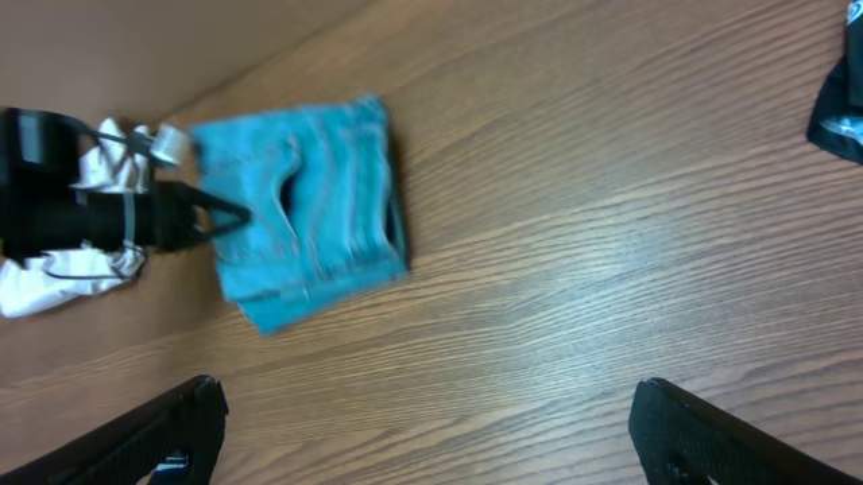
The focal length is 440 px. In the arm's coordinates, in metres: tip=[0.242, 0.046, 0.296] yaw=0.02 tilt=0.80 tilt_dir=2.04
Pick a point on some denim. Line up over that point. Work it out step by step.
Denim: at (291, 162)
Going straight down, the gripper lands at: (576, 374)
Gap right in the picture ≈ -0.266 m
Gap up in the picture ≈ 0.213 m
Picture right, in the arm's axes = (cos(yaw), sin(yaw)) = (cos(0.02), sin(0.02)) = (1.000, 0.020)
Picture up, in the arm's axes = (-sin(yaw), cos(yaw)) = (-0.020, 1.000)
Move = gap right × picture right + gap up × picture up = -0.266 × (1.000, 0.020) + 0.213 × (-0.020, 1.000) = (-0.270, 0.208) m
Goal = tip + move = (0.242, 0.046) + (-0.270, 0.208) = (-0.028, 0.254) m
Distance to move = √((-0.270)² + 0.208²) = 0.341 m
Lined up before the move (within 0.02 m)? 0.341 ≥ 0.02, so no
